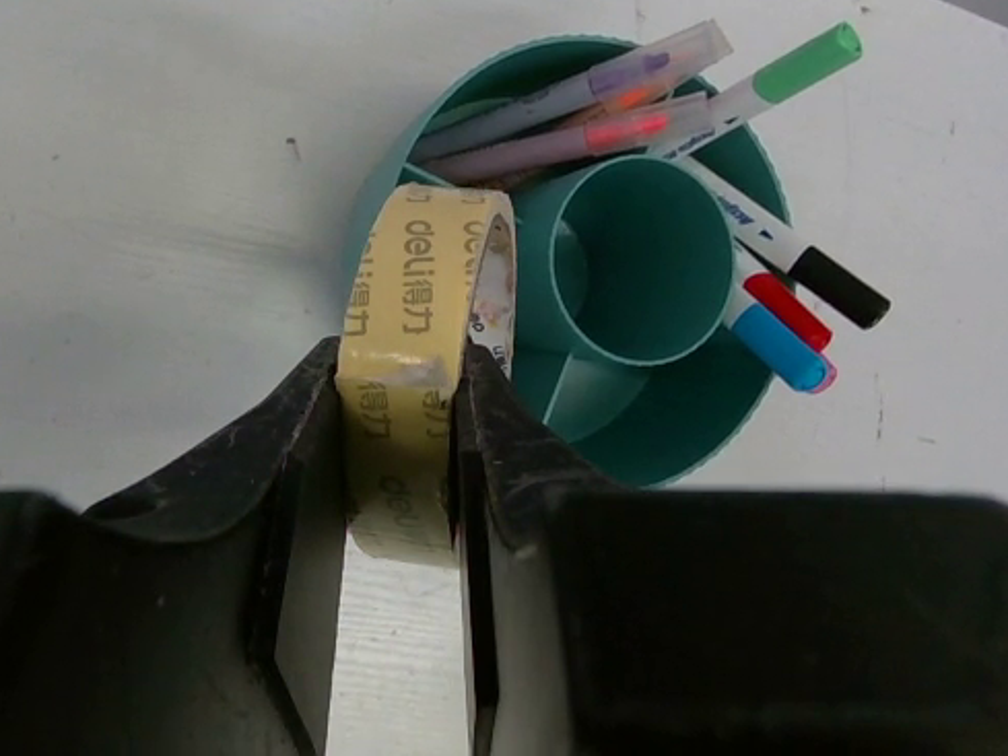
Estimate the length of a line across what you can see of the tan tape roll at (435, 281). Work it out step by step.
Physical size ≈ 6.4 cm
Edges: (394, 556), (450, 190)
Apparent size = √((450 - 394)² + (556 - 190)²) = 370 px
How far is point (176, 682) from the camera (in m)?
0.060
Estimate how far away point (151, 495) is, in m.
0.078
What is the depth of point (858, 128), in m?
0.410
